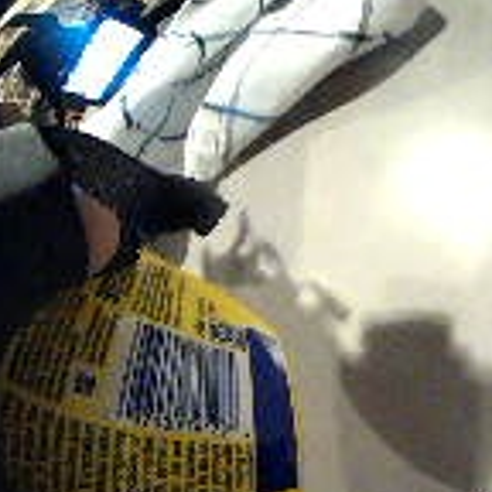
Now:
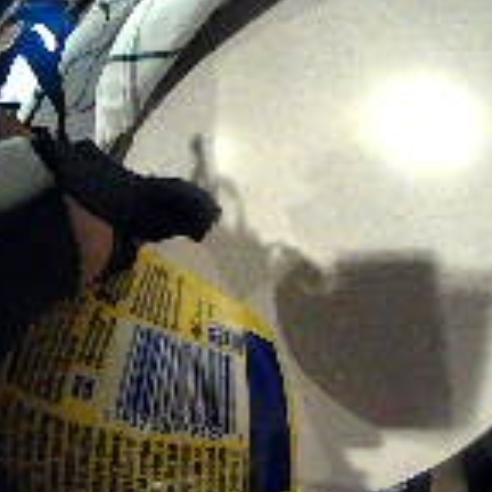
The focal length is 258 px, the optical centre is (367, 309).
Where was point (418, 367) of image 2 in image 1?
[443, 429]
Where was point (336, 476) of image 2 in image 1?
out of view
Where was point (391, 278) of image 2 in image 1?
[430, 349]
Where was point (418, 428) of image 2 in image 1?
[435, 486]
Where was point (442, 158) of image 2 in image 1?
[486, 250]
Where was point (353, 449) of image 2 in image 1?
out of view
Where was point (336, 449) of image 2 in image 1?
out of view
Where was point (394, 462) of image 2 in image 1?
out of view
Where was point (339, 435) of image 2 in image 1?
[358, 483]
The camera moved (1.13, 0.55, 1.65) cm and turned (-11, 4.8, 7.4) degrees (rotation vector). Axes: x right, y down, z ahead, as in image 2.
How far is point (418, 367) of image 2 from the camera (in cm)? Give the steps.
In image 1: (443, 429)
Lens distortion: too large to triangulate
Depth ≈ 12.9 cm
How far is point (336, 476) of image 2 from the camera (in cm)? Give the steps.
In image 1: out of view, so can't triangulate
Depth ≈ 17.2 cm
